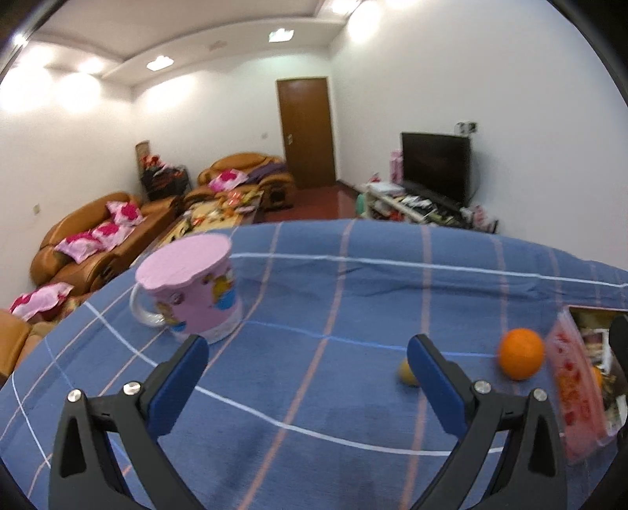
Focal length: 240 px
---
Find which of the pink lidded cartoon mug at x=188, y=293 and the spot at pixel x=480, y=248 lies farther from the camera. The spot at pixel x=480, y=248.
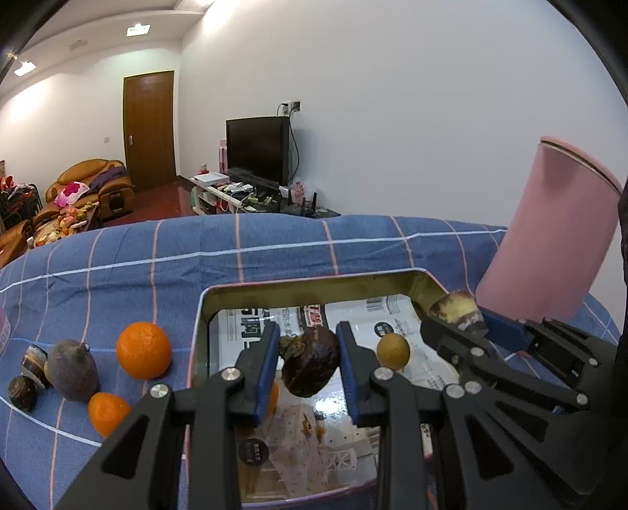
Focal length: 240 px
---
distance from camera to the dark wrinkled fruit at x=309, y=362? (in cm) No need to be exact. 10cm.
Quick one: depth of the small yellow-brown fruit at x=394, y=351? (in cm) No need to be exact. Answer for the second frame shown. 16cm.
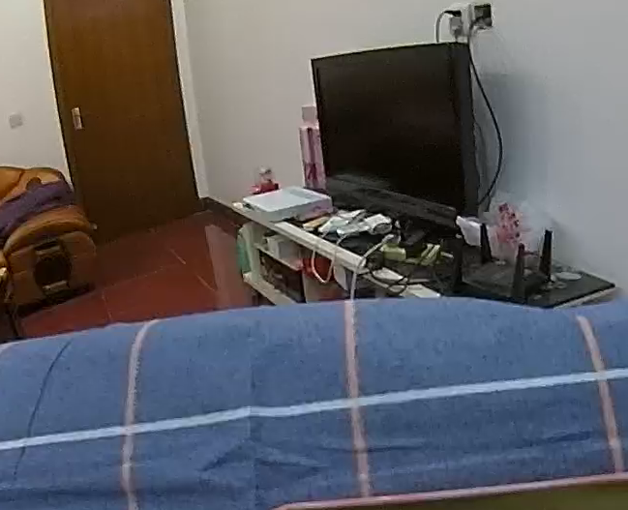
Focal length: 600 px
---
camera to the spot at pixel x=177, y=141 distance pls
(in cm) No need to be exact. 426cm.
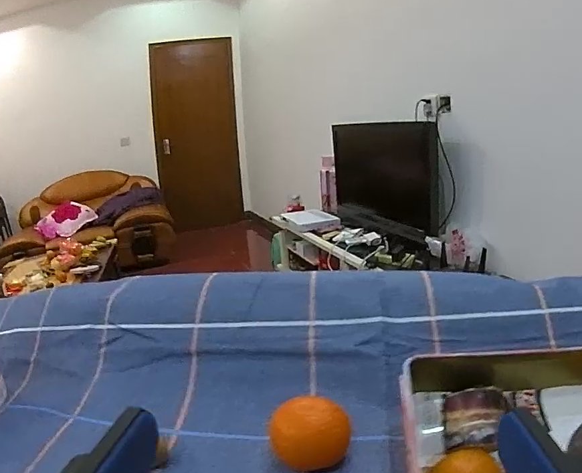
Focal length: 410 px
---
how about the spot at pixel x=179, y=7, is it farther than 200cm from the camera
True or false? True.
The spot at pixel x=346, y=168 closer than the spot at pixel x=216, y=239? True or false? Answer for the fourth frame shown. True.
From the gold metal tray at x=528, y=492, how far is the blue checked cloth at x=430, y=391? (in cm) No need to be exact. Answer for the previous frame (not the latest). 6cm.
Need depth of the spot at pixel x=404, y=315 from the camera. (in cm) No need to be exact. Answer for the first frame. 21cm.
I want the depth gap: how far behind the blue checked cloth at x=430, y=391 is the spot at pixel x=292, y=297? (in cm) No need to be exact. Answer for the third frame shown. 196cm.
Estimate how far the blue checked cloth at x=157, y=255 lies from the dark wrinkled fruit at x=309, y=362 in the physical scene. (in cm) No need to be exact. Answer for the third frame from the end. 19cm.
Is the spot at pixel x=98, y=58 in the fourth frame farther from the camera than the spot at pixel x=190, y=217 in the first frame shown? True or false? True.
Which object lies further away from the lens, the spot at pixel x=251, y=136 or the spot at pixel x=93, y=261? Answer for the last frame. The spot at pixel x=251, y=136.
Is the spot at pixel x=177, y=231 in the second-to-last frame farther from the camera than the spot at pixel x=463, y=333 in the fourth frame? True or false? True.
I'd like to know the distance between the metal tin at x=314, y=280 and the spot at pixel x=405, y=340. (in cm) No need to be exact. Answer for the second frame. 9cm.
